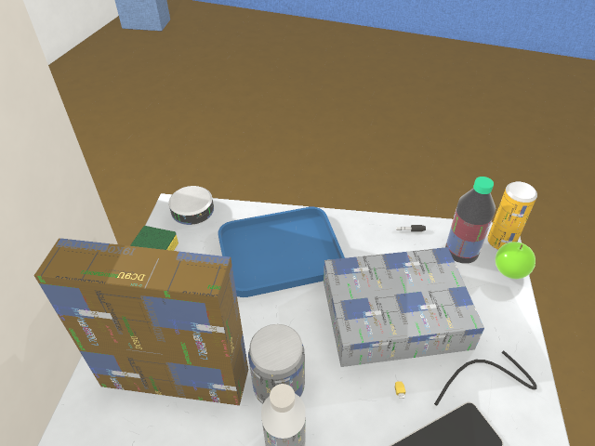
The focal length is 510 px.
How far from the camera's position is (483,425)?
70.7cm

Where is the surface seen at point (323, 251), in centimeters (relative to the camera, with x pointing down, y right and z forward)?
(5.3, 4.8, 94.8)

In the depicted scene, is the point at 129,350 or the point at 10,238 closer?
the point at 129,350

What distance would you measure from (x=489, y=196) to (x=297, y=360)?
0.426 meters

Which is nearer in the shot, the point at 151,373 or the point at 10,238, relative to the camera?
the point at 151,373

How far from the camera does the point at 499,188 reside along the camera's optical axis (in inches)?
92.64

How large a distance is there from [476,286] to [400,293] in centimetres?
17.6

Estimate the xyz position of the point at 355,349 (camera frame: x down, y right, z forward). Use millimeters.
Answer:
(189, 87, 751)

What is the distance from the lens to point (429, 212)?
2.243 meters

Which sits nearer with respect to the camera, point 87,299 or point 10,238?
point 87,299

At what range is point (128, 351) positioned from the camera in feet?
2.213

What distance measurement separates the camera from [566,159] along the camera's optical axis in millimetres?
2501

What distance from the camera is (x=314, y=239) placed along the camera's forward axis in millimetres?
970

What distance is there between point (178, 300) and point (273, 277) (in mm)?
347

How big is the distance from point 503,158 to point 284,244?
75.24 inches

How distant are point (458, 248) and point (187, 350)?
0.516 meters

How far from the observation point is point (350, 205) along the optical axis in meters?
2.278

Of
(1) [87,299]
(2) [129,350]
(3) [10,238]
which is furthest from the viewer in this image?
(3) [10,238]

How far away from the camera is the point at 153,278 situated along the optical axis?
0.573 metres

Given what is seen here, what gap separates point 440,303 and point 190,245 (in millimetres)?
470

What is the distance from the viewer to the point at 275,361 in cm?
66.7

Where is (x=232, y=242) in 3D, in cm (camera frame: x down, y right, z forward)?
(3.6, -12.2, 96.8)

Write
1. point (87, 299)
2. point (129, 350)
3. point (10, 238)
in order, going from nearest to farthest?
point (87, 299), point (129, 350), point (10, 238)
